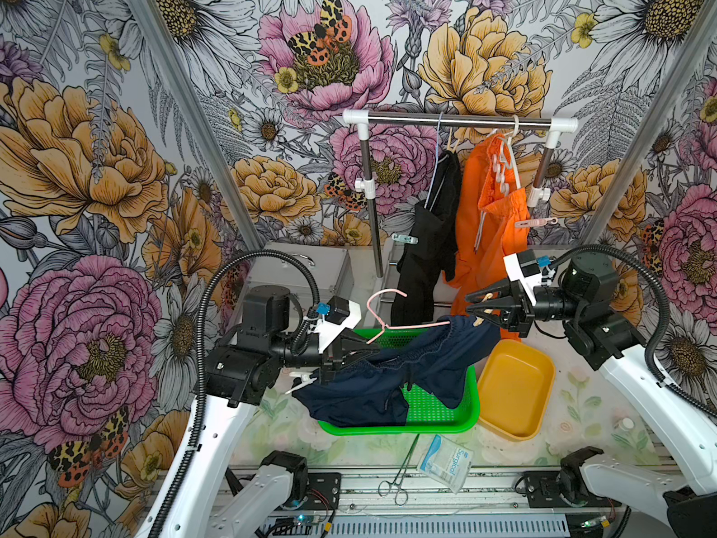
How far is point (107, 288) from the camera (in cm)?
64.6
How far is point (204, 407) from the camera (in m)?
0.425
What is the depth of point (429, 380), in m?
0.881
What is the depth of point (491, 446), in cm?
81.3
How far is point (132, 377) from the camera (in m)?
0.705
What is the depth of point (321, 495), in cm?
74.1
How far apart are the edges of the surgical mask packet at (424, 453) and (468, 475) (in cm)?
10.7
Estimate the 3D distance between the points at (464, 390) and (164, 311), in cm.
74.0
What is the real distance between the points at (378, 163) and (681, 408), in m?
0.888
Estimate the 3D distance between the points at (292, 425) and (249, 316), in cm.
47.5
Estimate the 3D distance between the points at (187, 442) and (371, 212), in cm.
62.7
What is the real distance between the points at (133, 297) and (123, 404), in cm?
21.1
